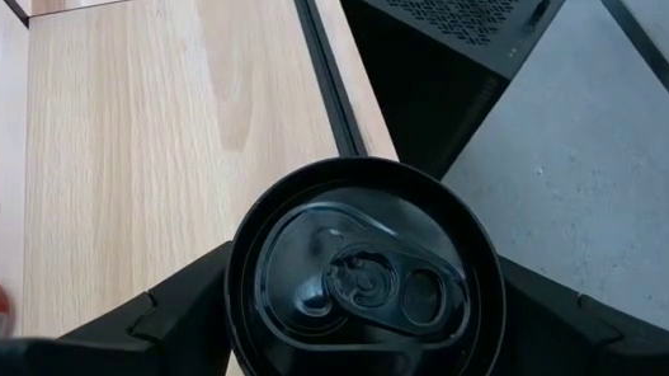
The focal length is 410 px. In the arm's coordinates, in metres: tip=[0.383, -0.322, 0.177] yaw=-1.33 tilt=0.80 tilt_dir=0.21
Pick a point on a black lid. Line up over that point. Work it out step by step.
Black lid: pixel (364, 297)
Going straight down, the gripper lands at: (351, 259)
Gap right in the image ≈ -0.003 m
Gap up in the image ≈ -0.017 m
Image right, in the arm's axes = (cos(yaw), sin(yaw)) = (cos(-1.33), sin(-1.33)) = (0.238, -0.971)
Image up, in the arm's axes = (-sin(yaw), cos(yaw)) = (0.971, 0.238)
Move = gap right × image right + gap up × image up = -0.003 × (0.238, -0.971) + (-0.017) × (0.971, 0.238) = (-0.017, -0.001) m
Target = tip + move = (0.383, -0.322) + (-0.017, -0.001) = (0.366, -0.323) m
Distance to move = √((-0.017)² + (-0.001)²) = 0.017 m
Lined up before the move (within 0.02 m)? 0.017 < 0.02, so yes
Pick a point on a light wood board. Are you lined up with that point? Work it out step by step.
Light wood board: pixel (178, 116)
Going straight down, the gripper lands at: (351, 259)
Gap right in the image ≈ -0.096 m
Gap up in the image ≈ 0.130 m
Image right, in the arm's axes = (cos(yaw), sin(yaw)) = (cos(-1.33), sin(-1.33)) = (0.238, -0.971)
Image up, in the arm's axes = (-sin(yaw), cos(yaw)) = (0.971, 0.238)
Move = gap right × image right + gap up × image up = -0.096 × (0.238, -0.971) + 0.130 × (0.971, 0.238) = (0.103, 0.124) m
Target = tip + move = (0.383, -0.322) + (0.103, 0.124) = (0.486, -0.198) m
Distance to move = √(0.103² + 0.124²) = 0.161 m
Lined up (within 0.02 m)? 0.161 ≥ 0.02, so no
